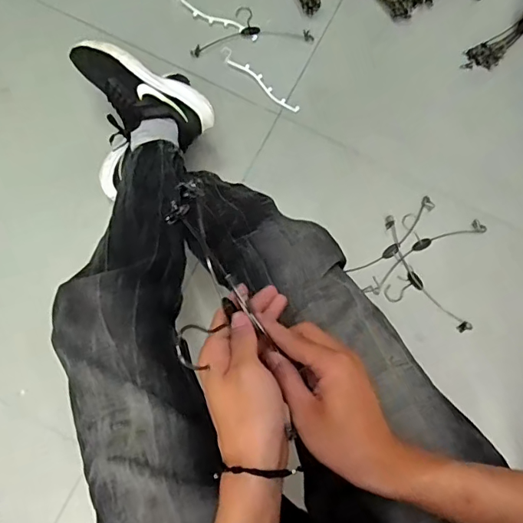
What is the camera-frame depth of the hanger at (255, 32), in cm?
107.3
